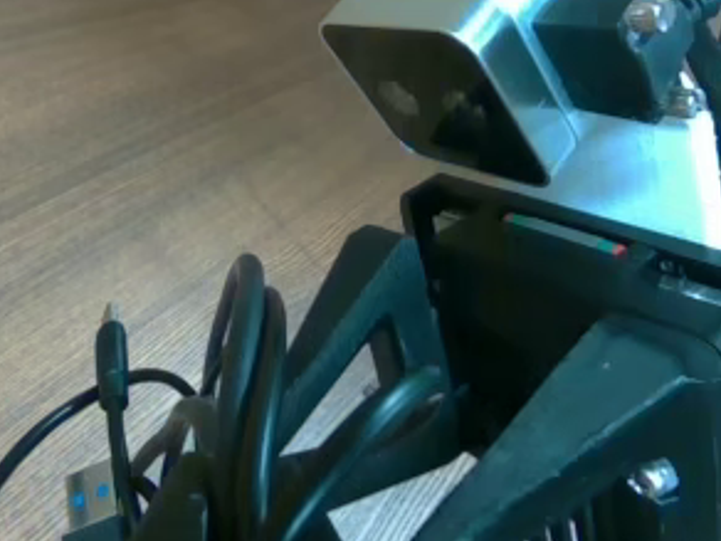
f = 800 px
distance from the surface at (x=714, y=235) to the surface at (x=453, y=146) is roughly 0.05 meters
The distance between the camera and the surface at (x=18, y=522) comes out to 0.36 meters.
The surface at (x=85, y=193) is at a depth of 0.49 meters.
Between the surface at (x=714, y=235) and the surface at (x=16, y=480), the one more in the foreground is the surface at (x=714, y=235).
